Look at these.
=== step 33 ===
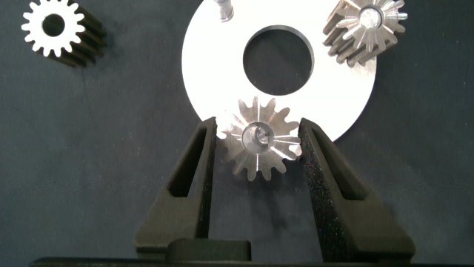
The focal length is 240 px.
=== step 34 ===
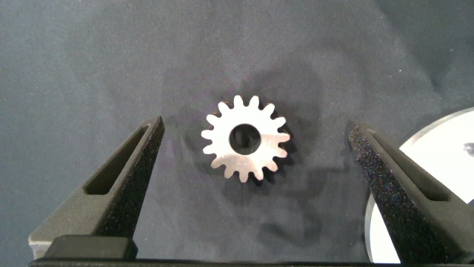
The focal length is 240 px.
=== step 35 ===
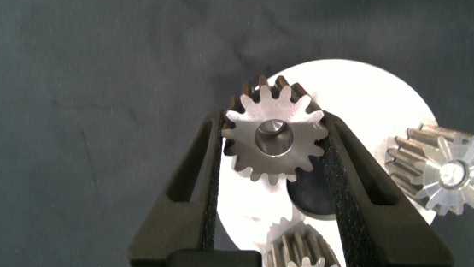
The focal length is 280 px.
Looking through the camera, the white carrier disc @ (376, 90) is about six inches away.
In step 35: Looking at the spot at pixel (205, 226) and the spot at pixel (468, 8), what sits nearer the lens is the spot at pixel (205, 226).
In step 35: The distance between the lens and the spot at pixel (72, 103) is seven inches.
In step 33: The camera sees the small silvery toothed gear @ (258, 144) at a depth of five inches.
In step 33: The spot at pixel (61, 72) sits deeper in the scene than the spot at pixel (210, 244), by five inches.
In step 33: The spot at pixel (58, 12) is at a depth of six inches.
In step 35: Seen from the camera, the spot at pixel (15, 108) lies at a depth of seven inches.
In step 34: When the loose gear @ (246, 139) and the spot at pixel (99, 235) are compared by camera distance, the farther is the loose gear @ (246, 139).
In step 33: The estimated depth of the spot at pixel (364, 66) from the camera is seven inches.
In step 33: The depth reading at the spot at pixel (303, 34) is seven inches.
